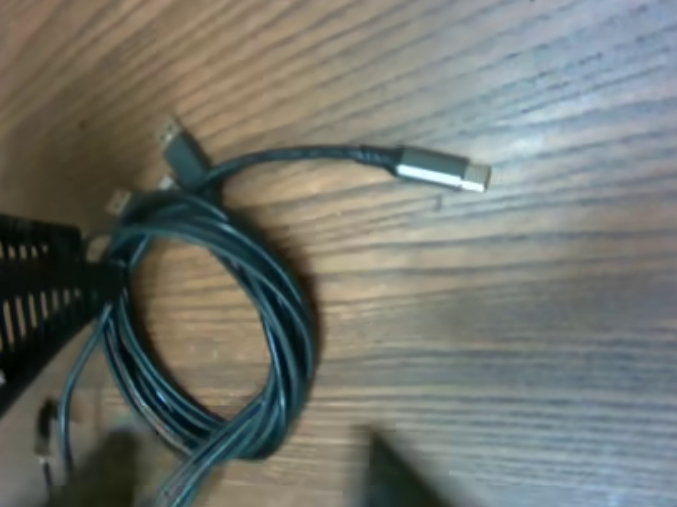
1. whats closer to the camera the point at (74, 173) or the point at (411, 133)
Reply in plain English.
Closer: the point at (411, 133)
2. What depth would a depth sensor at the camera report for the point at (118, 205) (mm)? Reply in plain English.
Looks like 249mm.
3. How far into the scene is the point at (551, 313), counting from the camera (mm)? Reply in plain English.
The point at (551, 313) sits about 182mm away.
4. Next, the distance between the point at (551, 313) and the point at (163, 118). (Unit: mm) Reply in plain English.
I get 172mm.
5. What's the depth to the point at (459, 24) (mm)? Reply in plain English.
Its depth is about 181mm.
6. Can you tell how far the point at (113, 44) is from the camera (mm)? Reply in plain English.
Maybe 238mm.
